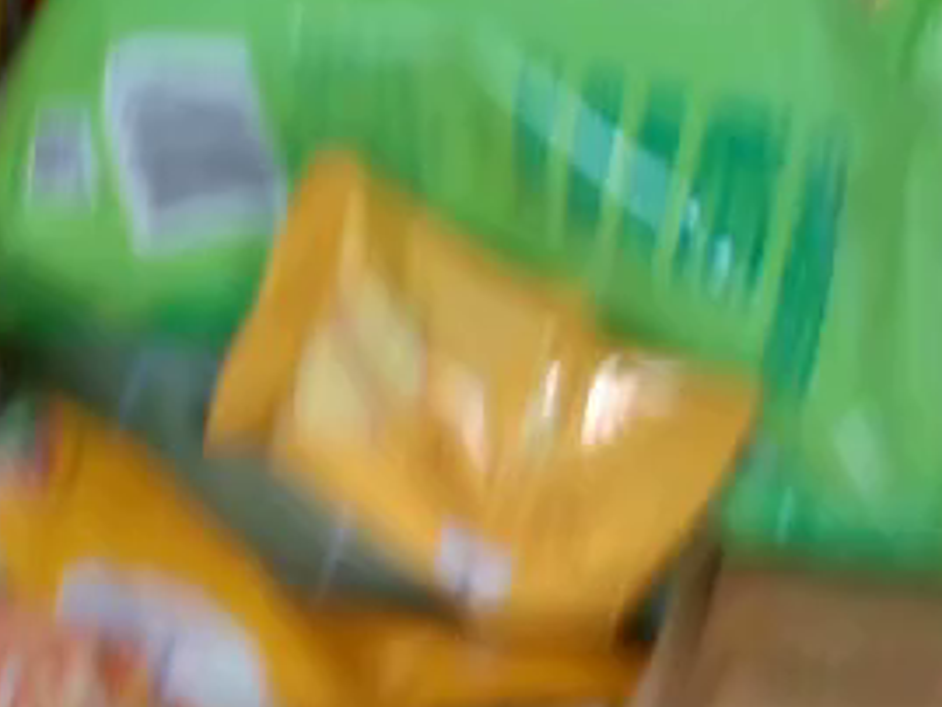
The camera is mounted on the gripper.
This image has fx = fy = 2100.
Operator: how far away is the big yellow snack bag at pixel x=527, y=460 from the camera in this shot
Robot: Approx. 35.2 centimeters.
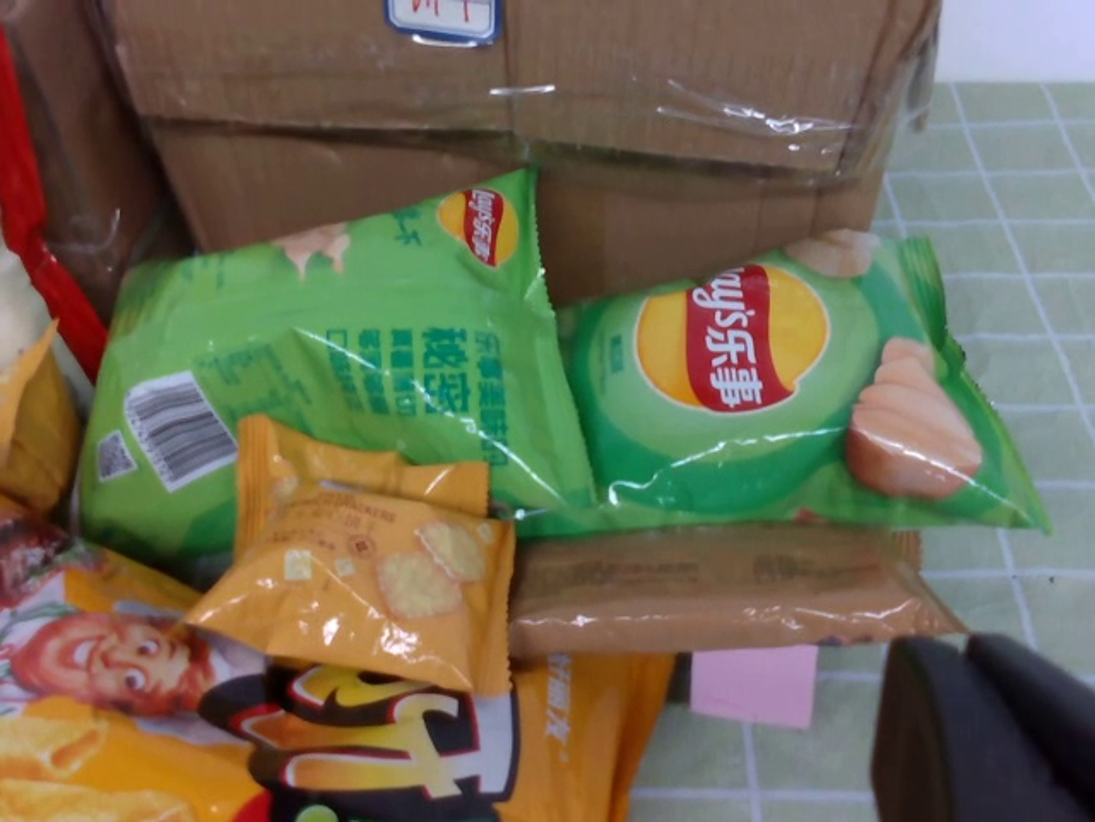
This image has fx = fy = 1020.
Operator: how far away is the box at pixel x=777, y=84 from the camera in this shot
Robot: Approx. 33.6 centimeters.
